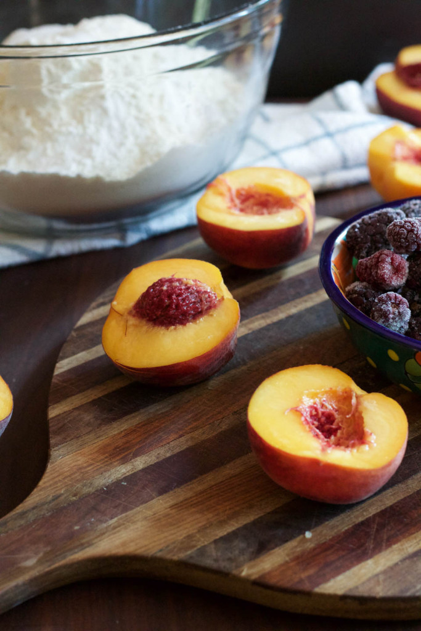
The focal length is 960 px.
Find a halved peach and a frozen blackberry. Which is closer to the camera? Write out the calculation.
Halved peach: pixel (325, 434), depth ≈ 38.0 cm
Frozen blackberry: pixel (371, 232), depth ≈ 44.0 cm
Comparison: 38.0 < 44.0
Closer to the camera: halved peach
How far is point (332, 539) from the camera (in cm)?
36.6
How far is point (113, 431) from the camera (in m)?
0.414
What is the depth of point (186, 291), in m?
0.426
